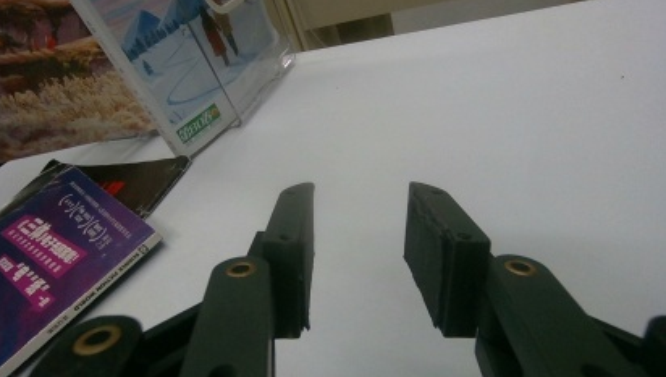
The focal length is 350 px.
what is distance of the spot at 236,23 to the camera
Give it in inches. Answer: 13.3 in.
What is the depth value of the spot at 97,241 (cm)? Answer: 25.0 cm.
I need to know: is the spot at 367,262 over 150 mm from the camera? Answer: Yep.
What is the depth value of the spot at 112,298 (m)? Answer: 0.224 m.
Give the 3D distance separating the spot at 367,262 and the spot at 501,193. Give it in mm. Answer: 83 mm.
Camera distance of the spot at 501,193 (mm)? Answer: 192 mm.
